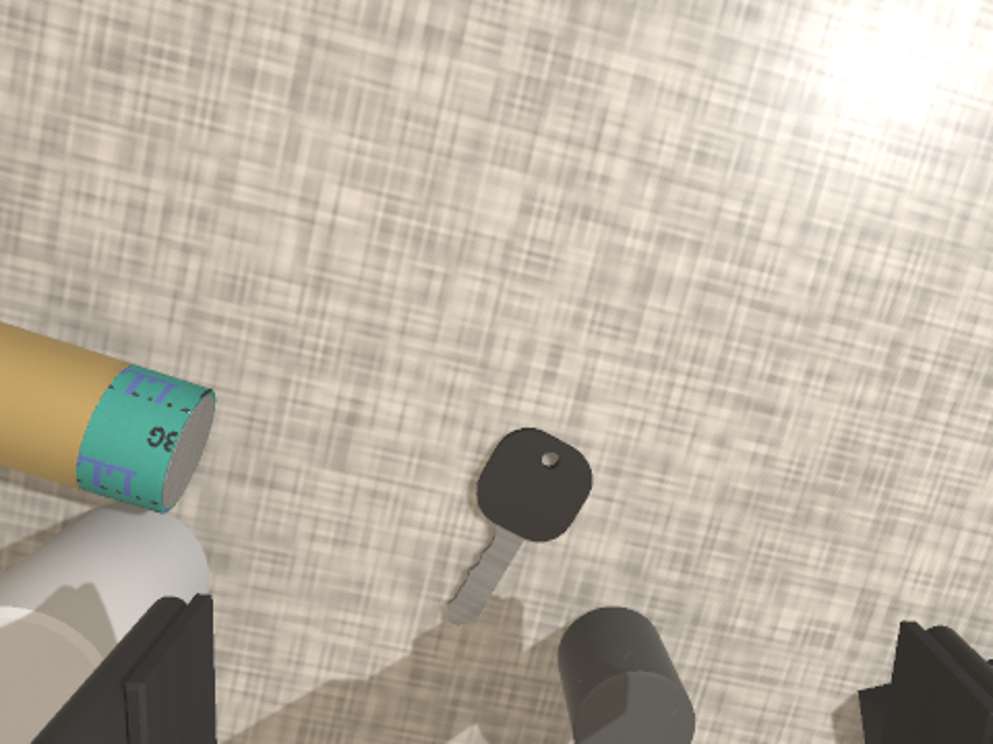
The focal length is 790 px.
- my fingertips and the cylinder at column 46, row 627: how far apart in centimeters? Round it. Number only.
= 8
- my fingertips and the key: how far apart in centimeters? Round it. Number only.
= 7
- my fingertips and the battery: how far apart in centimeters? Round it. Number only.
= 10
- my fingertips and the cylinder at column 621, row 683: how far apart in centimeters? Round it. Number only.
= 6
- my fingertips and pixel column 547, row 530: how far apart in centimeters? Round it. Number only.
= 7
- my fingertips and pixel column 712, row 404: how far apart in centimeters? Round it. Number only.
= 9
